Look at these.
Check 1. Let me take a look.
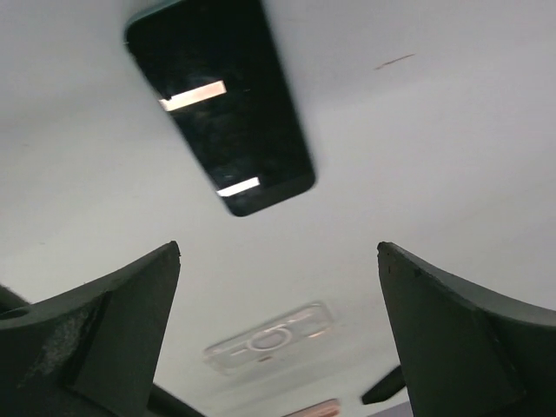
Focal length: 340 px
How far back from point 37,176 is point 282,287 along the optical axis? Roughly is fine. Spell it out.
One hundred forty-one millimetres.
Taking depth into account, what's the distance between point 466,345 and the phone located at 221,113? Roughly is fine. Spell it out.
One hundred sixty-six millimetres.
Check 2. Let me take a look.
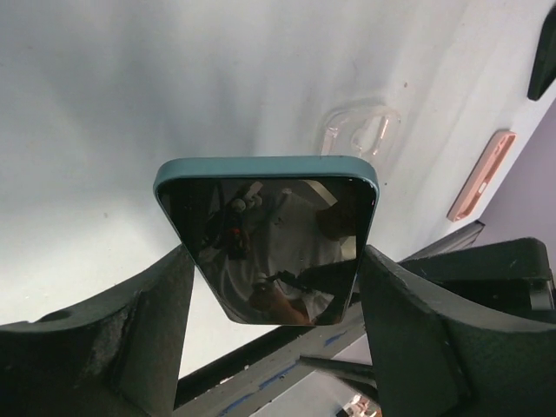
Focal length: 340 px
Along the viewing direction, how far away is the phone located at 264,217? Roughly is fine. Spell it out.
One hundred twenty millimetres.
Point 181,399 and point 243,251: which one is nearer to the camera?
Point 243,251.
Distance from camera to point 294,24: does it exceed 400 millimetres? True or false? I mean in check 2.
False.
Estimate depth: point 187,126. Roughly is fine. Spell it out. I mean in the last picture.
One hundred fifty-seven millimetres.
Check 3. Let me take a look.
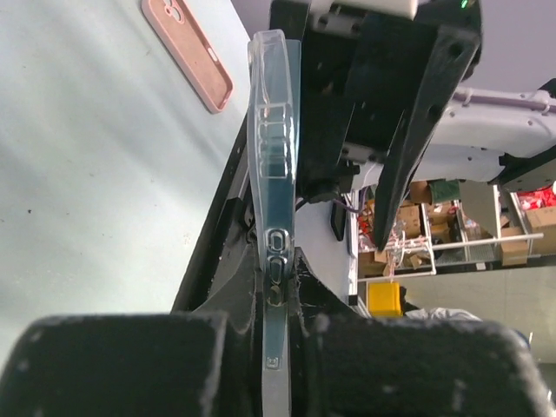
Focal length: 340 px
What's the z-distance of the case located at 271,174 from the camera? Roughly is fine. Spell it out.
One hundred two millimetres.
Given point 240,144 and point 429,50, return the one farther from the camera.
Point 240,144.
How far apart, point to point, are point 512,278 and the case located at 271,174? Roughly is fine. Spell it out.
Four thousand nine hundred twenty millimetres.
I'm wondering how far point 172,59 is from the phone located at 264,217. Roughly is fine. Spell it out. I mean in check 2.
Seventy-six millimetres.
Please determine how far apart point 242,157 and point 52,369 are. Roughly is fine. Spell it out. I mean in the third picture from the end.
One hundred sixty-nine millimetres.
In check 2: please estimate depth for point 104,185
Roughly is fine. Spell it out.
One hundred forty-six millimetres.
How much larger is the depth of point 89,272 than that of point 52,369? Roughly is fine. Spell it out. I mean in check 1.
One hundred ninety-four millimetres.
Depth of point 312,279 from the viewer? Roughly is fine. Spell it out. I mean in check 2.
One hundred fifty-six millimetres.
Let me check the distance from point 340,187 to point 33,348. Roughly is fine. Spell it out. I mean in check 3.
Four hundred forty-seven millimetres.
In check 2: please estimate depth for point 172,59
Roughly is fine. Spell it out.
One hundred thirty-seven millimetres.
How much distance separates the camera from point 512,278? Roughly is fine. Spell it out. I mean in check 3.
Four thousand sixty-four millimetres.
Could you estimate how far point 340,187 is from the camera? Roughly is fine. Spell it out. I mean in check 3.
Four hundred sixty-four millimetres.
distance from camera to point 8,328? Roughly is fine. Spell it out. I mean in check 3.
Two hundred eight millimetres.
